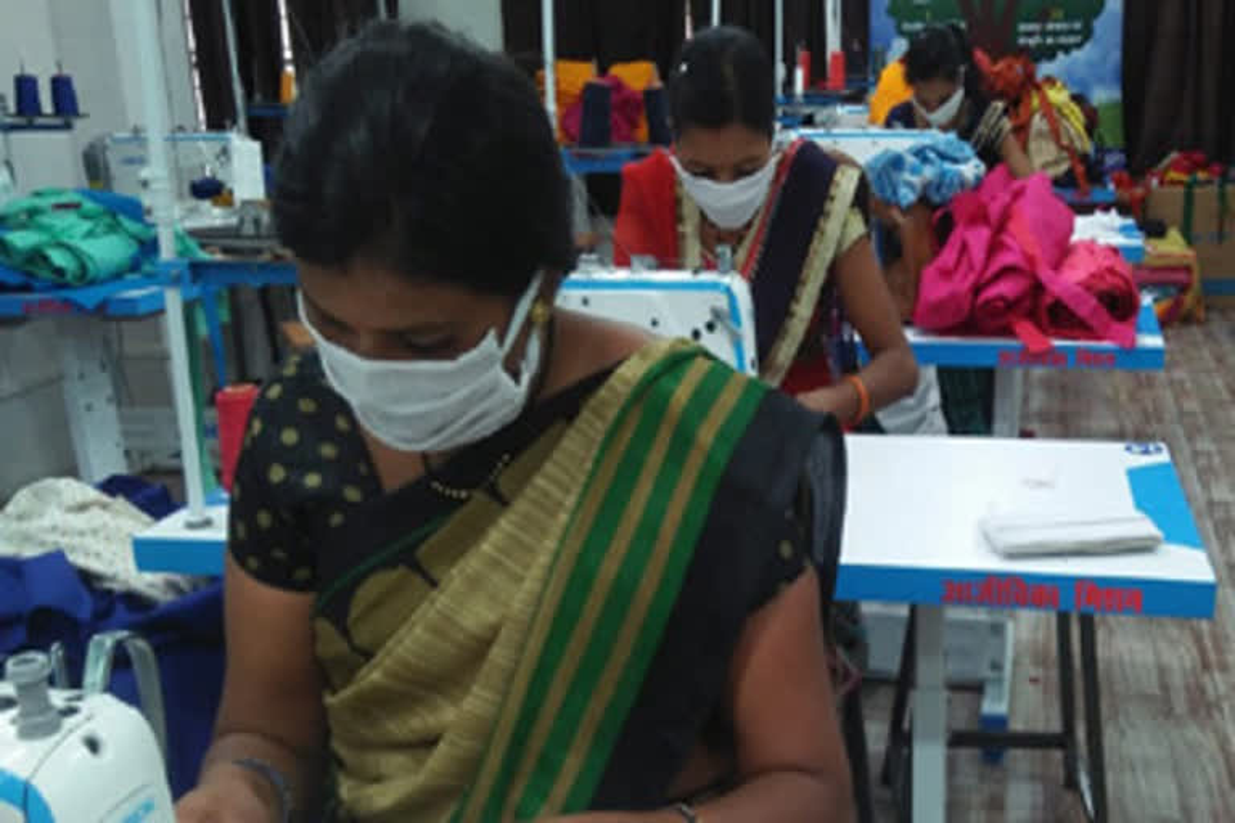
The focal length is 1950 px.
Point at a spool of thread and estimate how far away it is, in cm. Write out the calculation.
Position in the image: (232, 425)
Edge pixels: (224, 487), (240, 384)
Span in the image = sqrt((240 - 224)^2 + (487 - 384)^2) = 104 px
Physical span: about 10.1 cm
Depth = focal length * physical span / span in the image = 1950 * 10.1 / 104 = 189.4 cm
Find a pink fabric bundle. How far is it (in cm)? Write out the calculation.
Position in the image: (1025, 270)
Edge pixels: (944, 246), (1137, 306)
Span in the image = sqrt((1137 - 944)^2 + (306 - 246)^2) = 202 px
Physical span: about 27.1 cm
Depth = focal length * physical span / span in the image = 1950 * 27.1 / 202 = 261.6 cm
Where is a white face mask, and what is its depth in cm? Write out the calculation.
Position in the image: (436, 388)
Edge pixels: (343, 397), (533, 378)
Span in the image = sqrt((533 - 343)^2 + (397 - 378)^2) = 191 px
Physical span: about 14.0 cm
Depth = focal length * physical span / span in the image = 1950 * 14.0 / 191 = 142.9 cm
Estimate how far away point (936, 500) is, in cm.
190.6
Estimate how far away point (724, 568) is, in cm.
144.8
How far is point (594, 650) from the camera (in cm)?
144.8
